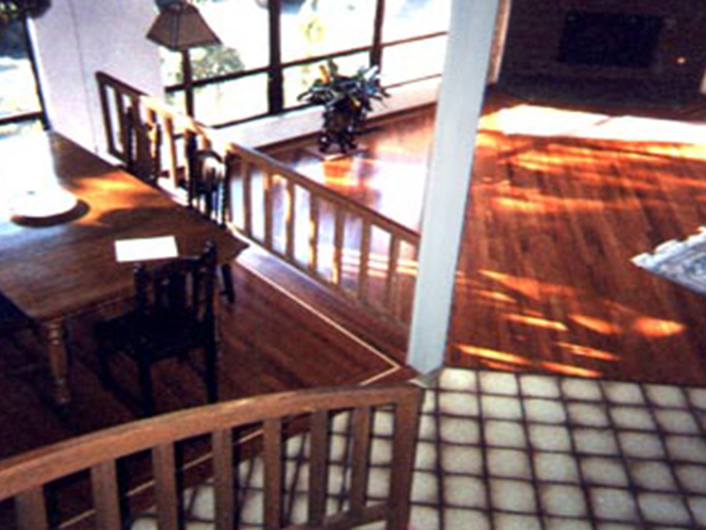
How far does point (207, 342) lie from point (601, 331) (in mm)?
2449

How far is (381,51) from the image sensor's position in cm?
808

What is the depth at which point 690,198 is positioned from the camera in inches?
260

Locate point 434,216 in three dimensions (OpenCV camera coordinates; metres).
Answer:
(0.39, -0.23, 3.71)

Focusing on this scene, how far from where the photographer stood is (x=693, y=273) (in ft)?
17.7

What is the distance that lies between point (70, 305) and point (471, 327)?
239 cm

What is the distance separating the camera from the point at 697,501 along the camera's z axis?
11.3 feet

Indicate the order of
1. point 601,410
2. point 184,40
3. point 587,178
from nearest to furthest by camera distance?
point 601,410
point 184,40
point 587,178

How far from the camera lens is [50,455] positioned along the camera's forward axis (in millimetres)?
1807

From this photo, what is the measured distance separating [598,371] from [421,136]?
4.11m

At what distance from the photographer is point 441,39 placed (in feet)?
28.2

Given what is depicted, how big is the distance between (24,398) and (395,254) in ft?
6.48

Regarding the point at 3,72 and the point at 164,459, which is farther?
the point at 3,72

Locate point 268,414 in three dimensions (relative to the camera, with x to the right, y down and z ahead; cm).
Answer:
(-24, 42, 216)

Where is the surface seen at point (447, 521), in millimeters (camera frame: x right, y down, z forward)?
(395, 1071, 3247)

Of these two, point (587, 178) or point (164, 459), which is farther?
point (587, 178)

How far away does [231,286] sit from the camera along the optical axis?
453cm

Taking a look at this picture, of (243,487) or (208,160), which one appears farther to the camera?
(208,160)

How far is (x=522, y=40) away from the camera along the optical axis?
9.01 metres

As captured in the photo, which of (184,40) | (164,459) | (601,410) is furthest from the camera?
(184,40)

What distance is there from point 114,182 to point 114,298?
3.96ft

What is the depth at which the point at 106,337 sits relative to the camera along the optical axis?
361 cm

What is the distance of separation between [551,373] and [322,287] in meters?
1.44
